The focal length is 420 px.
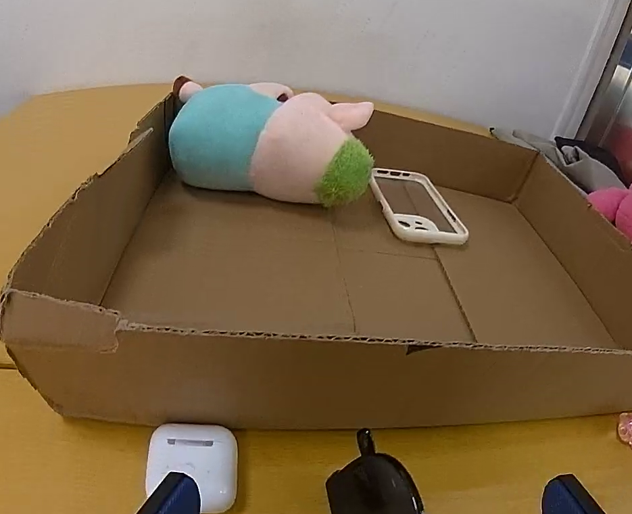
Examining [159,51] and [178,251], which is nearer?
[178,251]

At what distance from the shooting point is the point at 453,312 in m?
0.292

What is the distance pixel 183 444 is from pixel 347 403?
77 mm

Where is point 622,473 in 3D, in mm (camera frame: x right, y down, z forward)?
(204, 133, 191)

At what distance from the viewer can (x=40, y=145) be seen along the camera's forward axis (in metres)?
0.494

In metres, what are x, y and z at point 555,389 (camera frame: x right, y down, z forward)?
(0.129, 0.066, 0.188)

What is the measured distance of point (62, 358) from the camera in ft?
0.469

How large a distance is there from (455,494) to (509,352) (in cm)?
8.4

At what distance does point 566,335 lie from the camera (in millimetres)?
295

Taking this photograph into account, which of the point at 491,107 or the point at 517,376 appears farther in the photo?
the point at 491,107

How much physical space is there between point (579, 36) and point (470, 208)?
30.52 inches

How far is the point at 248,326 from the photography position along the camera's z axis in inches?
9.75

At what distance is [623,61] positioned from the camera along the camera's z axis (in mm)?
783

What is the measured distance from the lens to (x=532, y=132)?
3.136ft

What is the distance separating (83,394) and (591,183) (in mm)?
772

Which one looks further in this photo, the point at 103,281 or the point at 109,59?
the point at 109,59

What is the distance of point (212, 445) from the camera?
6.52 inches

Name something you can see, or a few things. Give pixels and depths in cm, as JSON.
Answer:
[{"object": "cream phone case", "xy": [422, 214], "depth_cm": 41.0}, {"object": "shallow cardboard box", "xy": [310, 376], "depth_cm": 15.9}, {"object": "teal-and-pink plush", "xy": [256, 149], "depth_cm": 33.4}, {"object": "white earbud case", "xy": [192, 464], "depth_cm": 15.7}]
